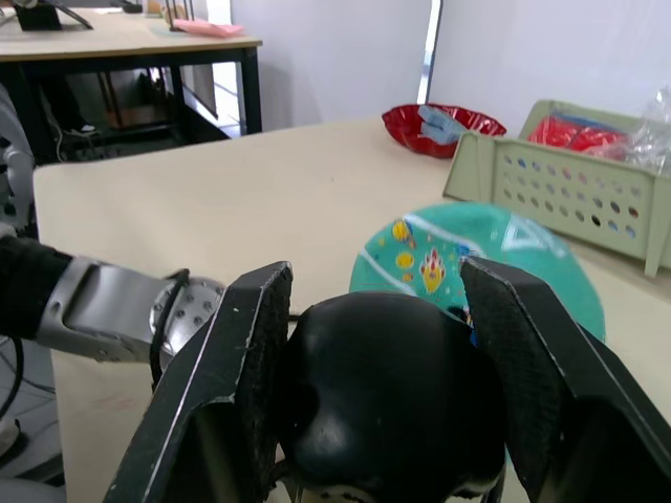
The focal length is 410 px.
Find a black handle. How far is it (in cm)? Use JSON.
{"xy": [382, 403], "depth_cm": 6.9}
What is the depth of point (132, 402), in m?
0.323
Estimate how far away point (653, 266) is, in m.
0.448
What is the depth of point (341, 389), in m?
0.071
